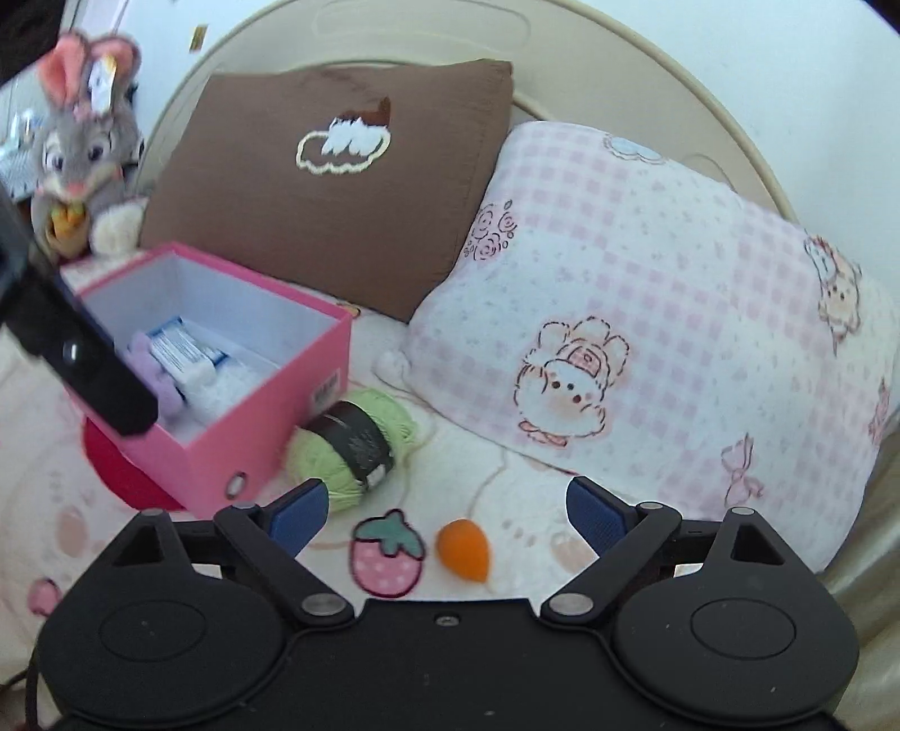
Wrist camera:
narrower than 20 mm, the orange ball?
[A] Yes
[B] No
B
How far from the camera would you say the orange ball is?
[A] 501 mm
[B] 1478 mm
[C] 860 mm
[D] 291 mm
D
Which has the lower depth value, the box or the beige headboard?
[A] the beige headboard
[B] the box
B
